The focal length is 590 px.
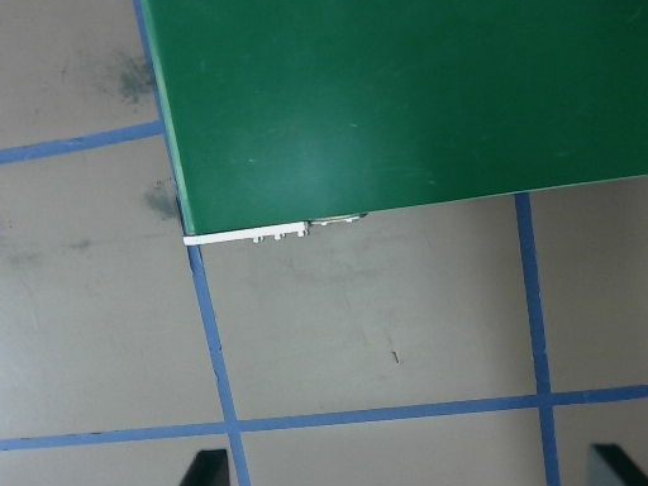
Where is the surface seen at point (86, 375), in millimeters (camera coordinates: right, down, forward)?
(-192, 107, 487)

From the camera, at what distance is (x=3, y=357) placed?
499 millimetres

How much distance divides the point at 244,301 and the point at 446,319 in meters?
0.151

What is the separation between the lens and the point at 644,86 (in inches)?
11.76

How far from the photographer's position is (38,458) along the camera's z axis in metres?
0.513

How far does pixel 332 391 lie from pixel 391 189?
186 millimetres

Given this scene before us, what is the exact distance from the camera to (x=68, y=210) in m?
0.461

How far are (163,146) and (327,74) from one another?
0.159m

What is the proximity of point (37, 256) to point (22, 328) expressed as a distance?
2.52 inches

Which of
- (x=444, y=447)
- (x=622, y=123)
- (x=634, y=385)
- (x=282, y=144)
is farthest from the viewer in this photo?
(x=444, y=447)

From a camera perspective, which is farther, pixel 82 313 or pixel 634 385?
pixel 82 313

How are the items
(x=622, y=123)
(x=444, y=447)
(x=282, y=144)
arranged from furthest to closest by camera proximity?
1. (x=444, y=447)
2. (x=282, y=144)
3. (x=622, y=123)

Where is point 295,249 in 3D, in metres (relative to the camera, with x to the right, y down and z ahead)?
(-0.021, 0.005, 0.431)

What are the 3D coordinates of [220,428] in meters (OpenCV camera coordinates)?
(-0.082, 0.148, 0.472)

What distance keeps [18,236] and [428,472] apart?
0.368m

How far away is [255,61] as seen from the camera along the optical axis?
1.110 feet

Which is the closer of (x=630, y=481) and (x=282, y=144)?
(x=630, y=481)

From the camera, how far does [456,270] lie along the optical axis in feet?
1.346

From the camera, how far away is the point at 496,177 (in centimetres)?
32.1

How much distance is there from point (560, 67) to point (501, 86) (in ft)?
0.104

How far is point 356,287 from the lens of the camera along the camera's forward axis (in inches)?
16.83

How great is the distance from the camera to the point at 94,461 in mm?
502
